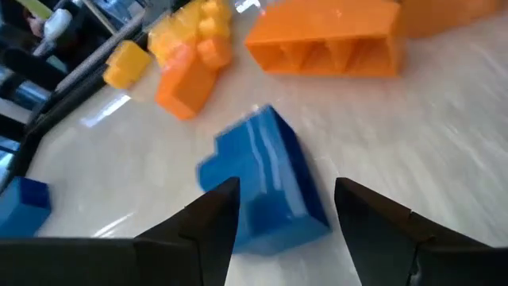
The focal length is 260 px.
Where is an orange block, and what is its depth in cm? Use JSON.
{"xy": [323, 36], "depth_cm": 13.9}
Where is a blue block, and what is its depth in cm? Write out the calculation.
Location: (258, 156)
Endpoints: (232, 127), (291, 247)
Span in the image = √((291 − 232)² + (247 − 127)²) = 134 px
True span ≈ 6.8 cm
Depth = focal length × true span / span in the image = 260 × 6.8 / 134 = 13.2 cm
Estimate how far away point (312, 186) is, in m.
0.127
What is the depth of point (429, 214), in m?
0.103
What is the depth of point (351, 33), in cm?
13.0
